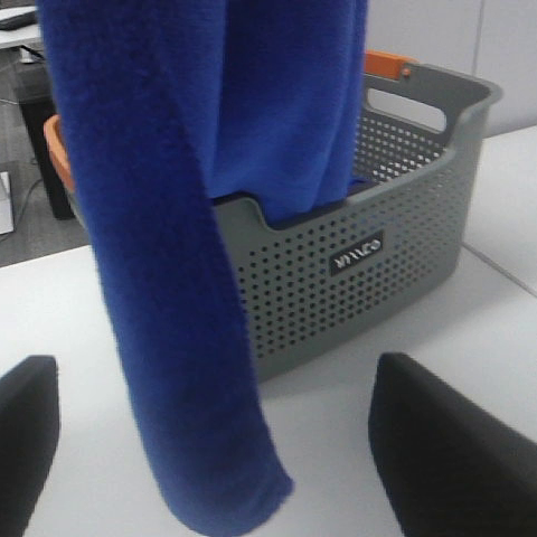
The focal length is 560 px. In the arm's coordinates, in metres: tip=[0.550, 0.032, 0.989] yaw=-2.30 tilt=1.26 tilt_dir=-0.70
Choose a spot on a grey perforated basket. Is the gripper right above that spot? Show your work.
Grey perforated basket: pixel (323, 274)
Where the gripper would land: (223, 479)
Offset right in the image ~ 0.078 m
Offset up in the image ~ 0.262 m
Image right, in the arm's axes = (cos(yaw), sin(yaw)) = (cos(-2.30), sin(-2.30)) = (-0.666, -0.746)
Image up, in the arm's axes = (-sin(yaw), cos(yaw)) = (0.746, -0.666)
Move = offset right * image right + offset up * image up = 0.078 * (-0.666, -0.746) + 0.262 * (0.746, -0.666) = (0.144, -0.233) m
Target = tip + move = (0.550, 0.032) + (0.144, -0.233) = (0.694, -0.201) m
Length of the move = sqrt(0.144**2 + (-0.233)**2) = 0.274 m
Lined up (within 0.02 m)? 0.274 >= 0.02, so no
